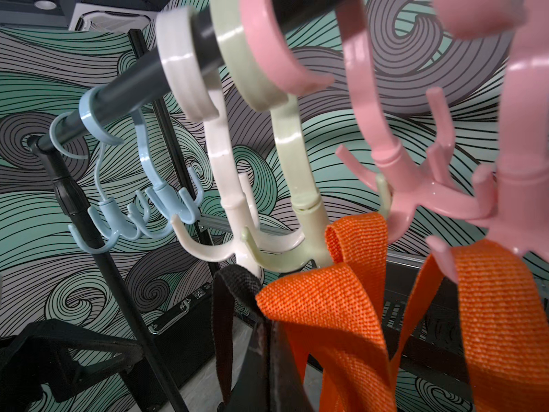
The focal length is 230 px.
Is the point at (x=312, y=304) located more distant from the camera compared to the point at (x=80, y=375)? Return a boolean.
False
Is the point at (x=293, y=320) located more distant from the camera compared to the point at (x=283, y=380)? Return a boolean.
True
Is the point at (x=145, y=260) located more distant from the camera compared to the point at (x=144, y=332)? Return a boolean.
True
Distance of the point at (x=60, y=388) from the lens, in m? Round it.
0.19 m.
